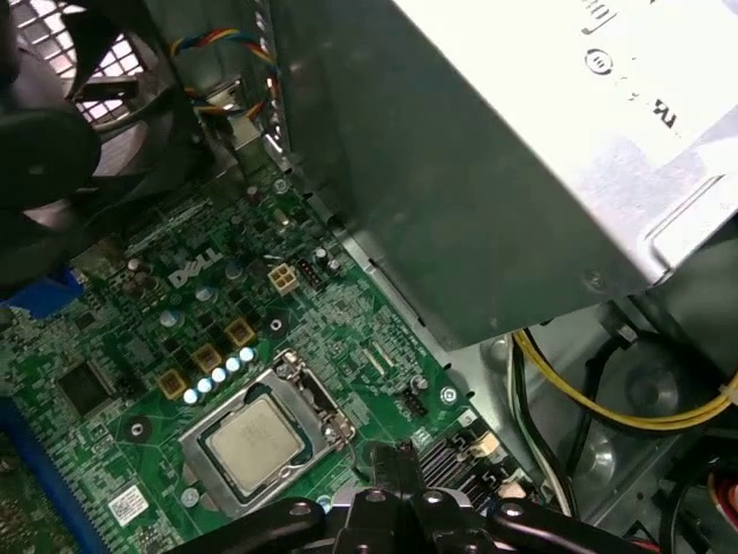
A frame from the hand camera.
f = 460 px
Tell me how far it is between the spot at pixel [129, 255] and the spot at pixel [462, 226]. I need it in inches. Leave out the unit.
6.6

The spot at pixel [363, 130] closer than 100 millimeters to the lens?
no

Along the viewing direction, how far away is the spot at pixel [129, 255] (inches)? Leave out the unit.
8.6

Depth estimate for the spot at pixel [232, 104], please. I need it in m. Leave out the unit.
0.206

